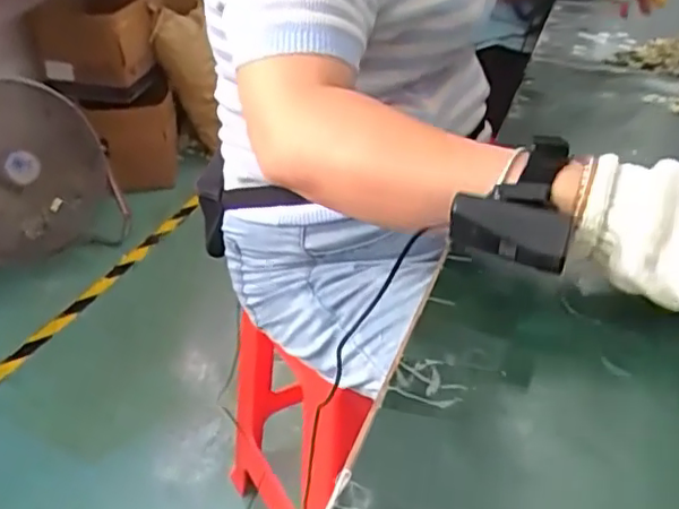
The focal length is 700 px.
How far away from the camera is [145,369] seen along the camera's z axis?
60.78 inches

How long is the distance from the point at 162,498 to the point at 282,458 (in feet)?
0.74

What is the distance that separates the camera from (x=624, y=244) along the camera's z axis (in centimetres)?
40.9

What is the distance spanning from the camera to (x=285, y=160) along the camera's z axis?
495 mm

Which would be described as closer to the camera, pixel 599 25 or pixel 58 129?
pixel 599 25

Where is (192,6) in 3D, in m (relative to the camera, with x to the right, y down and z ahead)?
(-0.399, -0.675, 1.887)

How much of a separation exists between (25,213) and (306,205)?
111.2 centimetres

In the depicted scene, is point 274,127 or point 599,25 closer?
point 274,127

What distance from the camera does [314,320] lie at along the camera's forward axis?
29.58 inches

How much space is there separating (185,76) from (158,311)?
2.225ft

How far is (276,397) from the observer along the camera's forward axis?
1.22 meters

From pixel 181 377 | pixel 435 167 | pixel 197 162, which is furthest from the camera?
pixel 197 162

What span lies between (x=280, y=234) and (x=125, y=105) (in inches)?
54.11

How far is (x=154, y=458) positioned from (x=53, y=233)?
0.69m

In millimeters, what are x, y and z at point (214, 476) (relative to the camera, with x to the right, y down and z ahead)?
(-226, 401, 1255)

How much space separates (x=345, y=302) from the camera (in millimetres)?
725

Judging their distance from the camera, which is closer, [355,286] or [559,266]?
[559,266]

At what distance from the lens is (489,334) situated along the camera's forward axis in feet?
1.39

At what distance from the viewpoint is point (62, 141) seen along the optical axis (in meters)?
1.63

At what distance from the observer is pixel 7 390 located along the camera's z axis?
4.797ft

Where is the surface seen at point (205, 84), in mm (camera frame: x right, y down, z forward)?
(-365, -462, 1886)

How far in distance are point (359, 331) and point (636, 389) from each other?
13.65 inches

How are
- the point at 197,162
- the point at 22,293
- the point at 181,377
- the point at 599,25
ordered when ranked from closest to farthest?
the point at 599,25 → the point at 181,377 → the point at 22,293 → the point at 197,162
